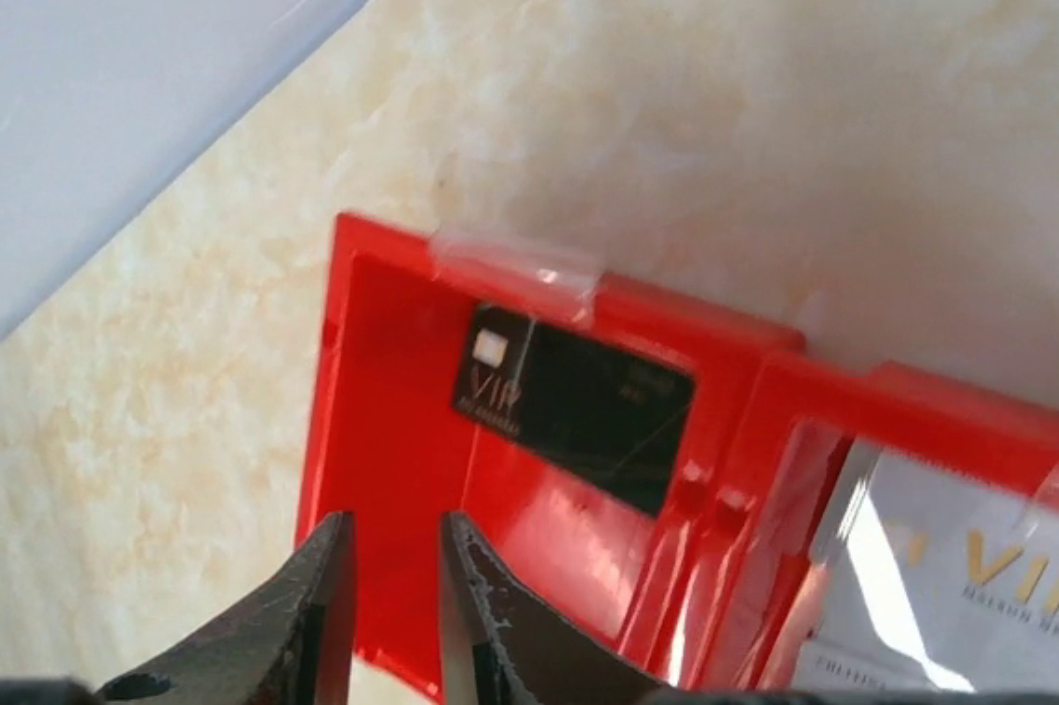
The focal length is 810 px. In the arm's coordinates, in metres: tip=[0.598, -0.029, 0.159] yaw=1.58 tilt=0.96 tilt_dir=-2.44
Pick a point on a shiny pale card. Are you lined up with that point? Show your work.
Shiny pale card: at (1007, 612)
Spot straight below the gripper: (662, 433)
Gap right in the image ≈ 0.085 m
Gap up in the image ≈ -0.031 m
Image right, in the arm's axes = (cos(yaw), sin(yaw)) = (cos(1.58), sin(1.58)) = (-0.009, 1.000)
Image up, in the arm's axes = (-sin(yaw), cos(yaw)) = (-1.000, -0.009)
Move = gap right × image right + gap up × image up = 0.085 × (-0.009, 1.000) + (-0.031) × (-1.000, -0.009) = (0.030, 0.085) m
Goal = tip + move = (0.598, -0.029) + (0.030, 0.085) = (0.628, 0.056) m
Distance to move = √(0.030² + 0.085²) = 0.090 m
Lined up (within 0.02 m)? 0.090 ≥ 0.02, so no
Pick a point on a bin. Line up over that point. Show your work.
Bin: at (410, 445)
Spot straight below the gripper: (662, 433)
Gap right in the image ≈ -0.079 m
Gap up in the image ≈ -0.012 m
Image right, in the arm's axes = (cos(yaw), sin(yaw)) = (cos(1.58), sin(1.58)) = (-0.009, 1.000)
Image up, in the arm's axes = (-sin(yaw), cos(yaw)) = (-1.000, -0.009)
Move = gap right × image right + gap up × image up = -0.079 × (-0.009, 1.000) + (-0.012) × (-1.000, -0.009) = (0.013, -0.079) m
Goal = tip + move = (0.598, -0.029) + (0.013, -0.079) = (0.611, -0.108) m
Distance to move = √(0.013² + (-0.079)²) = 0.080 m
Lined up before the move (within 0.02 m)? 0.080 ≥ 0.02, so no
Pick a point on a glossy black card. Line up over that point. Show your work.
Glossy black card: at (574, 406)
Spot straight below the gripper: (662, 433)
Gap right in the image ≈ -0.029 m
Gap up in the image ≈ 0.004 m
Image right, in the arm's axes = (cos(yaw), sin(yaw)) = (cos(1.58), sin(1.58)) = (-0.009, 1.000)
Image up, in the arm's axes = (-sin(yaw), cos(yaw)) = (-1.000, -0.009)
Move = gap right × image right + gap up × image up = -0.029 × (-0.009, 1.000) + 0.004 × (-1.000, -0.009) = (-0.004, -0.029) m
Goal = tip + move = (0.598, -0.029) + (-0.004, -0.029) = (0.594, -0.058) m
Distance to move = √((-0.004)² + (-0.029)²) = 0.029 m
Lined up before the move (within 0.02 m)? 0.029 ≥ 0.02, so no
